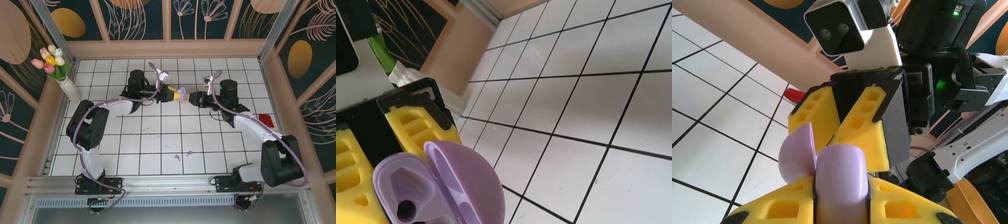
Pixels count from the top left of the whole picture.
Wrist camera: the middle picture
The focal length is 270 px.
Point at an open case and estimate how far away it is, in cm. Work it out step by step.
Location: (415, 197)
Edges: (380, 200), (502, 194)
Apparent size = √((502 − 380)² + (200 − 194)²) = 122 px
Real size ≈ 4.5 cm
Distance = focal length × real size / apparent size = 270 × 4.5 / 122 = 10.0 cm
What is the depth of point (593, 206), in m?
0.29
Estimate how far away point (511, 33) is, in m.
0.66
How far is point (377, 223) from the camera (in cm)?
10.1
